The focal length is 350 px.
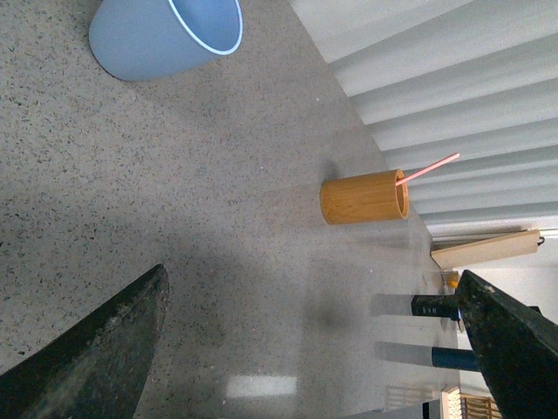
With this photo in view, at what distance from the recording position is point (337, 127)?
0.696 meters

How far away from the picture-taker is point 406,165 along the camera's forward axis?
969 millimetres

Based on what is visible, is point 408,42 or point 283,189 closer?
point 283,189

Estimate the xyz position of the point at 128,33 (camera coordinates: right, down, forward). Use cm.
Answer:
(-10.4, -12.5, 23.9)

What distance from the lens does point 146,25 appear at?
228mm

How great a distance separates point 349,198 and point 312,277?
0.137 meters

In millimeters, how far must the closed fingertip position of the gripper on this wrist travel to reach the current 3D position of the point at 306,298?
424

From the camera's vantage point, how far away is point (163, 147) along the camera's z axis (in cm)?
32.2

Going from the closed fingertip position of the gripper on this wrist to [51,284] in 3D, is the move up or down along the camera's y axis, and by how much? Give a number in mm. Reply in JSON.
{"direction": "down", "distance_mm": 25}

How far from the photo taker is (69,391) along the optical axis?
0.060 metres

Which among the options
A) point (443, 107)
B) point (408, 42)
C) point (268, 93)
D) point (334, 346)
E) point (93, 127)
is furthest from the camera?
point (443, 107)

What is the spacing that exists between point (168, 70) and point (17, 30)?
9.6 cm

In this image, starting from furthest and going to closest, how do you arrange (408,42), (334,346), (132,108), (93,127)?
(408,42), (334,346), (132,108), (93,127)

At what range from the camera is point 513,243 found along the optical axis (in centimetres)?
122.1

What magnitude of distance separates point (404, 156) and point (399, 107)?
19.5cm

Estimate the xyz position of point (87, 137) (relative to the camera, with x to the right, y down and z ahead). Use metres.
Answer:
(-0.144, -0.058, 0.261)

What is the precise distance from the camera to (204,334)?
13.27 inches

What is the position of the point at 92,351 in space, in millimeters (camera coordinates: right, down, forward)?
(-36, 26, 67)

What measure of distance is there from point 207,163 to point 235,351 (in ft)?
0.663

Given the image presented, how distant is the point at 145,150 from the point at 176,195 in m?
0.050

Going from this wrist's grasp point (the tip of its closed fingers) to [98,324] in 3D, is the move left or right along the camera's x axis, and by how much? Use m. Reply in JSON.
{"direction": "left", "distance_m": 0.047}

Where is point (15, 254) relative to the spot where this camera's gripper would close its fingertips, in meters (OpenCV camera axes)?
(-0.172, 0.003, 0.112)

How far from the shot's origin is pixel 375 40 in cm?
62.9

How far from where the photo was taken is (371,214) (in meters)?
0.549

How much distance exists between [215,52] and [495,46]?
0.584 metres

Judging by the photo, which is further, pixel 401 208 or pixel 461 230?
pixel 461 230

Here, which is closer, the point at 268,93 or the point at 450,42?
the point at 268,93
